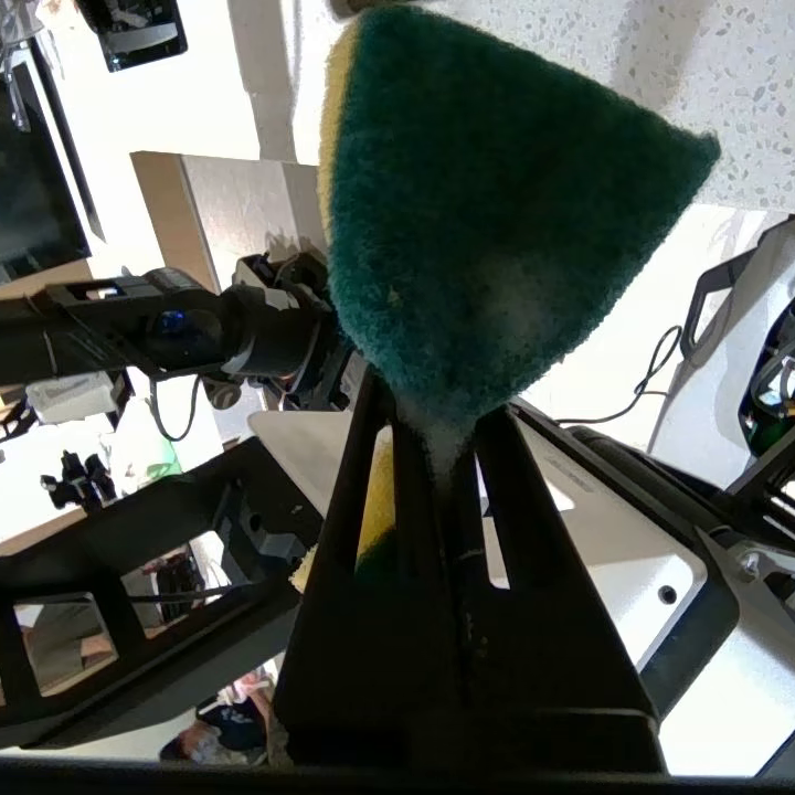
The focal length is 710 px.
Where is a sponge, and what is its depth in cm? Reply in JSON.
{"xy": [506, 183], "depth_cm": 9.2}
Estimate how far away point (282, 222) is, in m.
2.781
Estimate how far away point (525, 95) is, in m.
0.091
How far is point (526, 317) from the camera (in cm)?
9.3
